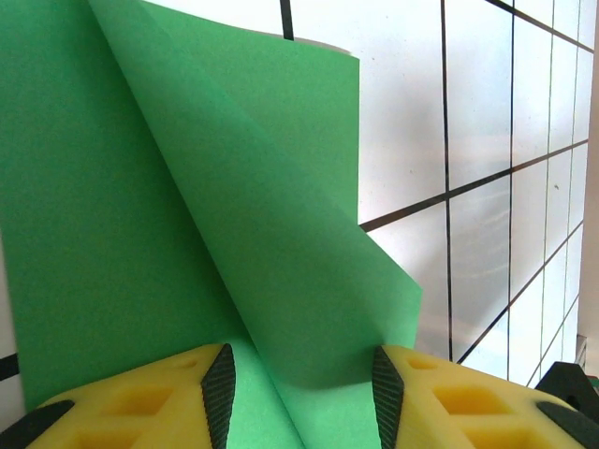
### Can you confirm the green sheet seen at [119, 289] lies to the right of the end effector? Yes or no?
No.

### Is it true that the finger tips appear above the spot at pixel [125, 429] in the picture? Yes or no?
Yes.

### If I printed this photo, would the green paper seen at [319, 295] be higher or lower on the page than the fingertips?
Higher.

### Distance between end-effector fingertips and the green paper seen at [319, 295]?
About 21 millimetres.

